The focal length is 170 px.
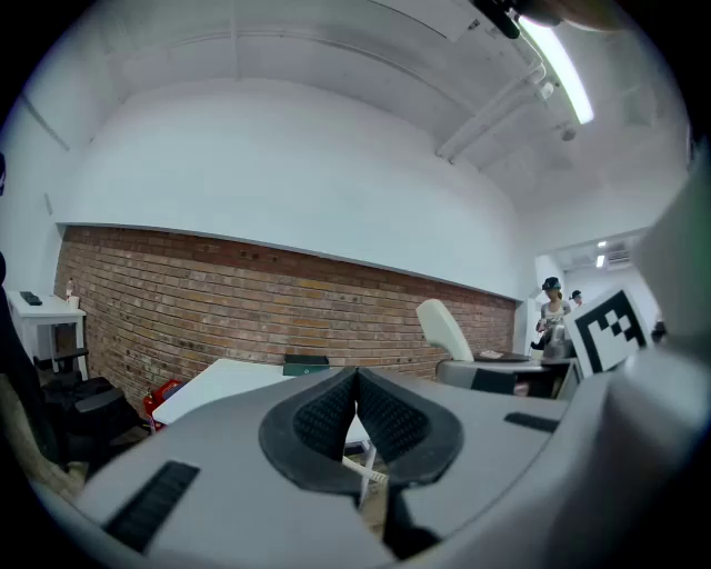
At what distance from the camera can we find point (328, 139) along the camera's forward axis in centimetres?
102.3

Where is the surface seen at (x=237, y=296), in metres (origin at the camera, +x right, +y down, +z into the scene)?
(-0.698, 0.068, 0.869)

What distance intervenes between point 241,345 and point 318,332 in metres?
0.469

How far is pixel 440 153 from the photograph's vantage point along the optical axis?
4.812ft

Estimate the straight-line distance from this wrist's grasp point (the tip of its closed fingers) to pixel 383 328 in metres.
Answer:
1.099

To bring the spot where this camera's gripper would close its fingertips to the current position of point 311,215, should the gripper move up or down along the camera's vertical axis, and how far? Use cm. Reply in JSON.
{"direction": "up", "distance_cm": 46.3}

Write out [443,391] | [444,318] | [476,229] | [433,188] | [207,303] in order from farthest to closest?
[476,229], [433,188], [207,303], [444,318], [443,391]

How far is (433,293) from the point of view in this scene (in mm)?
1357

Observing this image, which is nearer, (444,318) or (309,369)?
(444,318)

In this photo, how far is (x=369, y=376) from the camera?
0.312ft

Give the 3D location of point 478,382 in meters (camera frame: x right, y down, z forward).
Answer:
(0.105, 0.085, 0.113)

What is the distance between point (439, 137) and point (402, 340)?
237.8 cm

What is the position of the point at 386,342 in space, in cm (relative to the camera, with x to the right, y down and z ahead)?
(21.7, 41.8, 115.5)

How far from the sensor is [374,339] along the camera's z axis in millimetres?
1128

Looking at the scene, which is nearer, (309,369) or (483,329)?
(309,369)

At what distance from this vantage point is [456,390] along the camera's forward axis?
0.220 ft

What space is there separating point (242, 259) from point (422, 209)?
4.436ft

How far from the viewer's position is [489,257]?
60.48 inches

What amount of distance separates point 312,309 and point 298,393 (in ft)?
3.215

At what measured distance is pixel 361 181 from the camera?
1.072 meters

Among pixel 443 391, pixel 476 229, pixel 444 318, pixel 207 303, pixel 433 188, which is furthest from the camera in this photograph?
pixel 476 229

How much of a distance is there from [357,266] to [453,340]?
3.309ft

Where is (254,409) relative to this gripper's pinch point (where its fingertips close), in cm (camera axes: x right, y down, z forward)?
(-4.7, -0.4, -5.9)

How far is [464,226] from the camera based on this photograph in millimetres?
1432

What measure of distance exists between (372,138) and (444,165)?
0.889 meters

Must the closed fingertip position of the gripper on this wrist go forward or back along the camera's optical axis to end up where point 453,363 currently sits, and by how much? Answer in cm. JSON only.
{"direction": "forward", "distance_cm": 2.7}

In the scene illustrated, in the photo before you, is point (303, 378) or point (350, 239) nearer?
point (303, 378)
